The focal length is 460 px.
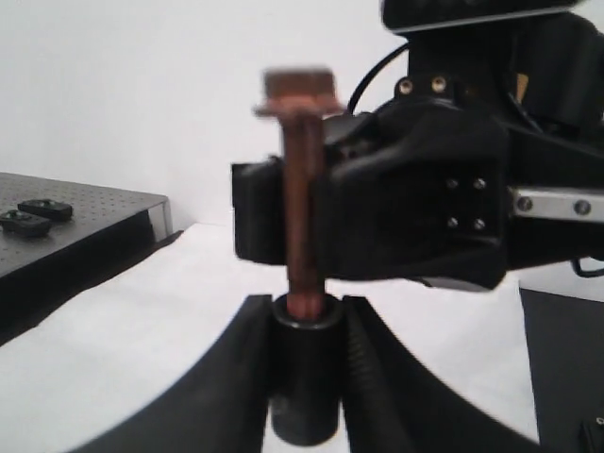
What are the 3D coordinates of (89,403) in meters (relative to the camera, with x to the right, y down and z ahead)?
(-0.217, 0.201, 0.478)

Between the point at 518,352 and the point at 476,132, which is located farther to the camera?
the point at 518,352

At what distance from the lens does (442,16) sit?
17.9 centimetres

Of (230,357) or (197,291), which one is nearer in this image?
(230,357)

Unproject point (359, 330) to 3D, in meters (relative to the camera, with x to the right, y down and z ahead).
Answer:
(0.012, 0.026, 0.096)

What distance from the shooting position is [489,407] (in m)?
0.479

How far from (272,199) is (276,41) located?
0.610 m

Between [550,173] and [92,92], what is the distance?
2.804 ft

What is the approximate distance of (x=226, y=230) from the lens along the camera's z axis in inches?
33.25

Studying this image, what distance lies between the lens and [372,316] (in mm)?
103

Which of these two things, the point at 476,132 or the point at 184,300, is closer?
the point at 476,132

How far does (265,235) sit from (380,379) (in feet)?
0.156

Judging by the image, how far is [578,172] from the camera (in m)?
0.147

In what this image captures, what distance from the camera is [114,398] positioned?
484mm

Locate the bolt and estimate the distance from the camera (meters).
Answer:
(302, 190), 0.100 meters

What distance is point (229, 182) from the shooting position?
799 millimetres

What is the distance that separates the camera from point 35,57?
0.873 m

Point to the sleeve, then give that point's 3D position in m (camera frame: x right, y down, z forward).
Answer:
(304,378), at (0.000, 0.039, 0.105)
